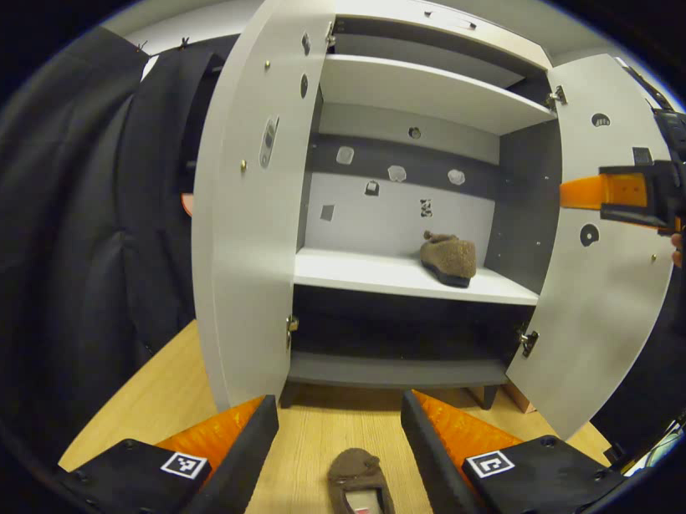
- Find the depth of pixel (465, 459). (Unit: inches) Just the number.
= 2.5
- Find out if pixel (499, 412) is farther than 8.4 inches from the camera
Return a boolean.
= True
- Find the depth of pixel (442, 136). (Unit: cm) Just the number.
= 63.2
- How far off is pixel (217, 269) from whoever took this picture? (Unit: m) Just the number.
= 0.150
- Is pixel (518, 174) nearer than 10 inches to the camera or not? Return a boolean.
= False
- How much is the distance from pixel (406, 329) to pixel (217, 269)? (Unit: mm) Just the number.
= 585
